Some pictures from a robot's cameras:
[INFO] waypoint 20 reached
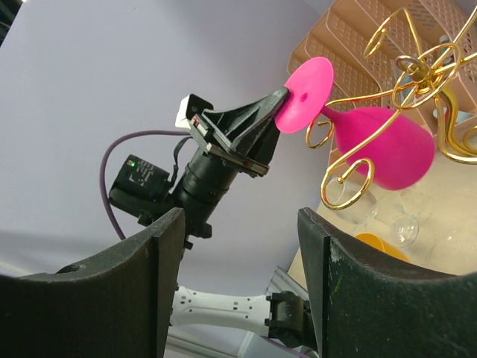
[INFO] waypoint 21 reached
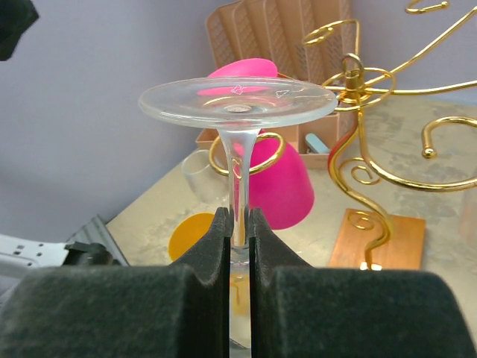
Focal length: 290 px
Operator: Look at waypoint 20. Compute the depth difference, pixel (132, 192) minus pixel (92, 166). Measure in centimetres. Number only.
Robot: -44.1
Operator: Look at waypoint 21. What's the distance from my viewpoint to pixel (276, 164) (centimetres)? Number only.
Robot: 28.3
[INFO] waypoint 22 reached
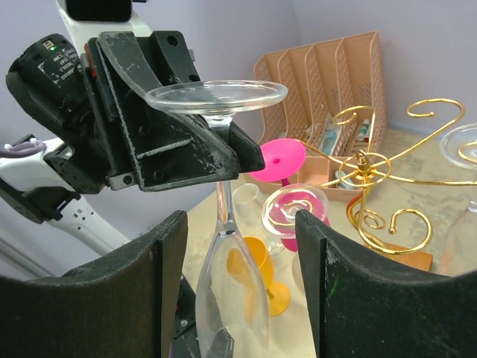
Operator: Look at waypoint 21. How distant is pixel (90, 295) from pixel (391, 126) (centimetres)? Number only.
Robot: 69.6
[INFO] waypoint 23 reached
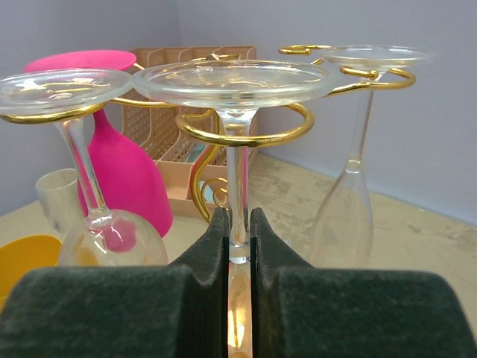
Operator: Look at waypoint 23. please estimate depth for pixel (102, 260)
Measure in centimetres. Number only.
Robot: 17.6
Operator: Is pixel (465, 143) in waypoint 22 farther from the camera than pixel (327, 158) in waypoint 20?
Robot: no
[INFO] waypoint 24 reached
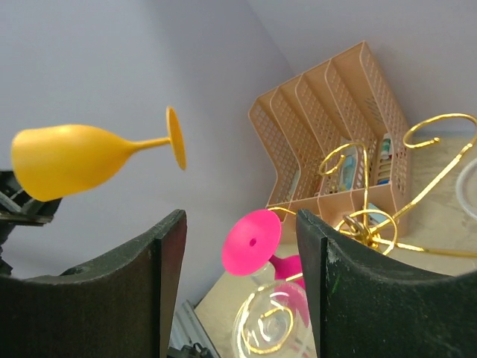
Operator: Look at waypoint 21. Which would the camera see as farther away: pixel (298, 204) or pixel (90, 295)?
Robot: pixel (298, 204)
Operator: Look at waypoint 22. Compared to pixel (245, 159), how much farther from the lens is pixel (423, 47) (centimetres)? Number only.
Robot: 50.6
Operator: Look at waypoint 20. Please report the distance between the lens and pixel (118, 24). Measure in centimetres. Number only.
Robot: 75.1
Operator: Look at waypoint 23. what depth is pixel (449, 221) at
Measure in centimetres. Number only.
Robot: 54.6
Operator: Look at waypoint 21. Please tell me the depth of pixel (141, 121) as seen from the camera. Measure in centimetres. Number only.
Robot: 76.6
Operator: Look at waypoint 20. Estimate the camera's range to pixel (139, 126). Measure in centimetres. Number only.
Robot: 78.9
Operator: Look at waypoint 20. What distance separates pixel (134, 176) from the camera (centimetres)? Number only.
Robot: 32.9
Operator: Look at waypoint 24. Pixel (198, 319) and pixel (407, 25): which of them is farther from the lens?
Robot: pixel (198, 319)
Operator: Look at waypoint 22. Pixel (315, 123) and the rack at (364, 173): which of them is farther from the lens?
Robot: pixel (315, 123)
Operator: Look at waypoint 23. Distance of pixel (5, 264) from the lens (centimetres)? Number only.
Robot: 31.2
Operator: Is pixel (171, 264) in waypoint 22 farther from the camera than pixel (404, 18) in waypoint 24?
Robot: no
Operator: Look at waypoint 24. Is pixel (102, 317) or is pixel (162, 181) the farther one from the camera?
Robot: pixel (162, 181)
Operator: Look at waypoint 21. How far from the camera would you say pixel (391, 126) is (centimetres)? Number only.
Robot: 62.8
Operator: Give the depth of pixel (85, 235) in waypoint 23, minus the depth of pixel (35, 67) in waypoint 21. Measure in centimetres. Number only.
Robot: -42.7
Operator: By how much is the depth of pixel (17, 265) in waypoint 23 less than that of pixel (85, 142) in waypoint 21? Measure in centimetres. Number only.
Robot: 38.5
